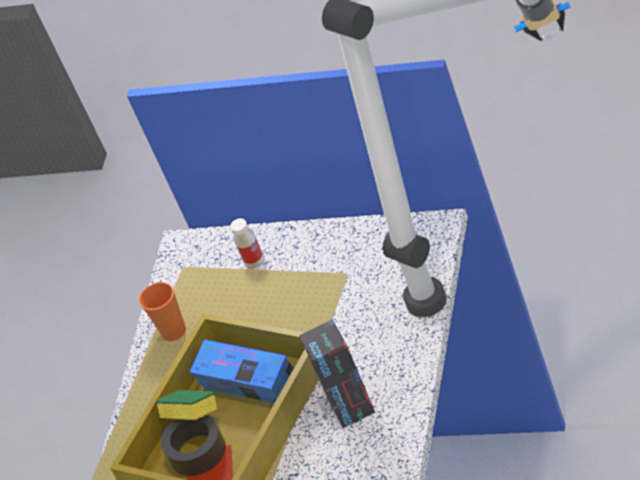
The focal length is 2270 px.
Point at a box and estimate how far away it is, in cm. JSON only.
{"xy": [337, 373], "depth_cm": 407.6}
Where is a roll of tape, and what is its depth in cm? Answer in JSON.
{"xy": [199, 456], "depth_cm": 415.2}
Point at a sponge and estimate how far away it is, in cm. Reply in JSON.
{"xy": [186, 405], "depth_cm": 417.9}
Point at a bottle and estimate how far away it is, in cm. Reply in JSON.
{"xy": [247, 244], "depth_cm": 447.3}
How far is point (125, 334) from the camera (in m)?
5.759
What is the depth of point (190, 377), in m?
4.342
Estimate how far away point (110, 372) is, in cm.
568.3
